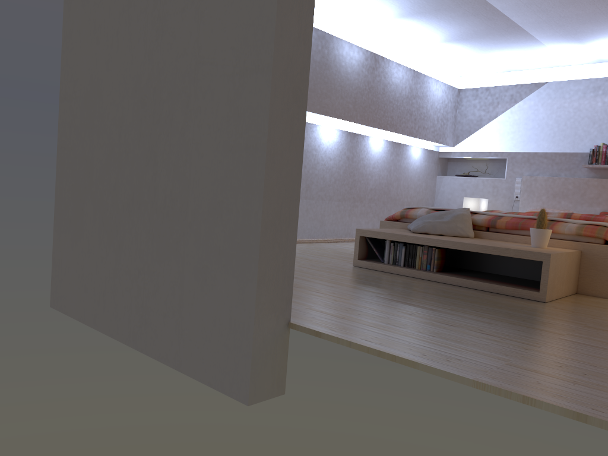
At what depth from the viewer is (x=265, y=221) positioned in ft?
6.98

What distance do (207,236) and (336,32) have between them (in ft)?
12.7

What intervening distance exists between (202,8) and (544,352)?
6.82 feet

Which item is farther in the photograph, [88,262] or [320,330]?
[88,262]

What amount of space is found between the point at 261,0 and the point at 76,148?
1727 millimetres

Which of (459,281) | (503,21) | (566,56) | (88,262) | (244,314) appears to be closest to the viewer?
(244,314)

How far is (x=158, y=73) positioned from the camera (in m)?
2.62

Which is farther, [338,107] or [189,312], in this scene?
[338,107]

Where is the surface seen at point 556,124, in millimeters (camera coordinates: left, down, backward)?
(-3192, -1305, -6669)

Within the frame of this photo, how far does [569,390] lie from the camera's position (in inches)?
66.2

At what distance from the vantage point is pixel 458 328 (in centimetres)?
241

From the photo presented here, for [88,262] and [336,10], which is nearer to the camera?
[88,262]

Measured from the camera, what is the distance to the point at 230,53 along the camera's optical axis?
7.36 ft

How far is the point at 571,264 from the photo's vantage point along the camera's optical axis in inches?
140

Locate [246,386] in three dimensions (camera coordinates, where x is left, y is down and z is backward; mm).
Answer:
(238, 654, -2168)

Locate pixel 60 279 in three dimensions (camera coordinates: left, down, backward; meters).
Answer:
(1.57, 0.33, -3.39)

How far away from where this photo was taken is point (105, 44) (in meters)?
3.00

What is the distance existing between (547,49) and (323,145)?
9.08 ft

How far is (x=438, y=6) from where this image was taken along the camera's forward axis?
4.90 metres

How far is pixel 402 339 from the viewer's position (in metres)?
2.14

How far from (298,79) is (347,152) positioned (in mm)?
4059

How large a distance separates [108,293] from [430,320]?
5.77ft

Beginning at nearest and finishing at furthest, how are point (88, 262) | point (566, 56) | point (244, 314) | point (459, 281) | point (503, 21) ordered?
point (244, 314)
point (88, 262)
point (459, 281)
point (503, 21)
point (566, 56)
